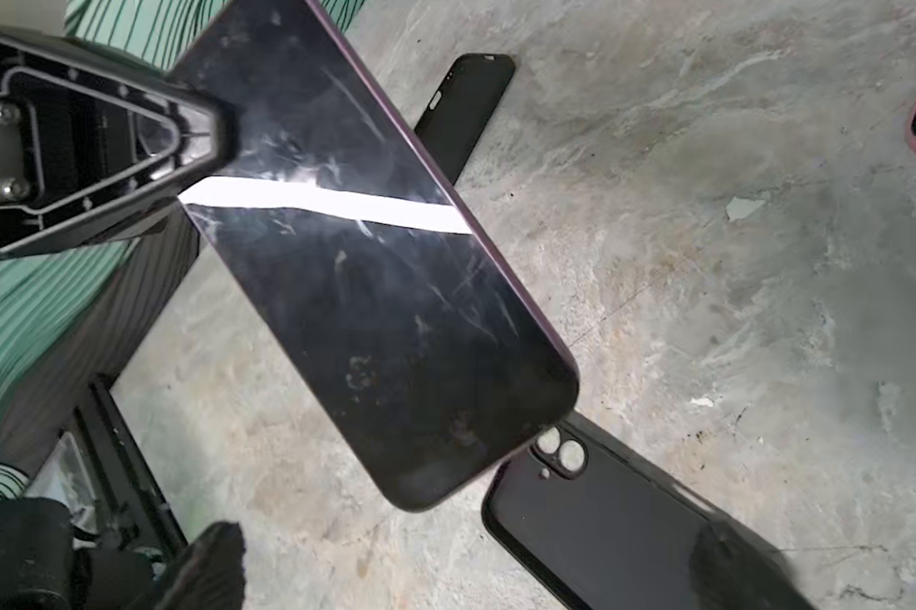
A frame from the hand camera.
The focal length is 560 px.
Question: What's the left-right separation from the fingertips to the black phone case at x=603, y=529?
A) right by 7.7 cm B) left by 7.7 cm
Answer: A) right by 7.7 cm

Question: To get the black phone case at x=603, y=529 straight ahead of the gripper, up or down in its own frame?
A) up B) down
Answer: B) down

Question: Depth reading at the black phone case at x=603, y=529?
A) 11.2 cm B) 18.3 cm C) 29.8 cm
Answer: C) 29.8 cm

